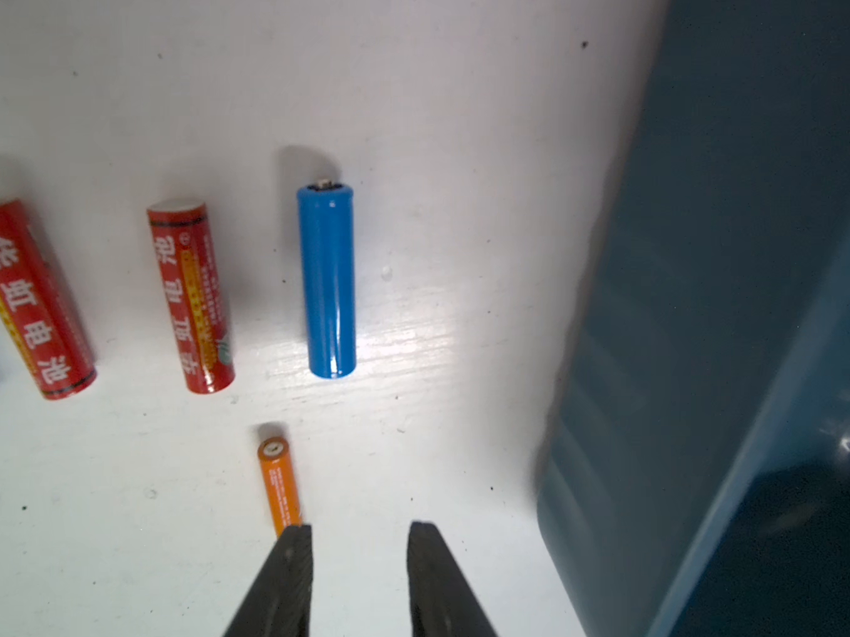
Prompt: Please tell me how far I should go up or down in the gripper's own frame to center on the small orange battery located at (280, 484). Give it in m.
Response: down: 0.021 m

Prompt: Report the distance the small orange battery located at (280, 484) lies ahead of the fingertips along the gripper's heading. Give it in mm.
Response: 34 mm

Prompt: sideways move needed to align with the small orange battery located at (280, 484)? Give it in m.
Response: left: 0.027 m

